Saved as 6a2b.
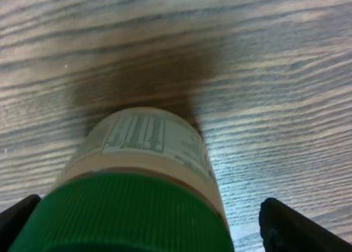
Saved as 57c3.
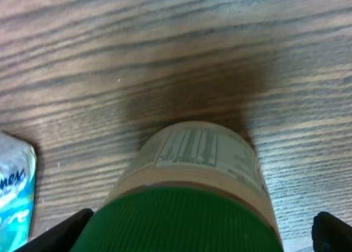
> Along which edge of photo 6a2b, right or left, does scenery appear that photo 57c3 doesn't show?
Right.
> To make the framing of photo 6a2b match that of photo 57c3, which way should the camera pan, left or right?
Left.
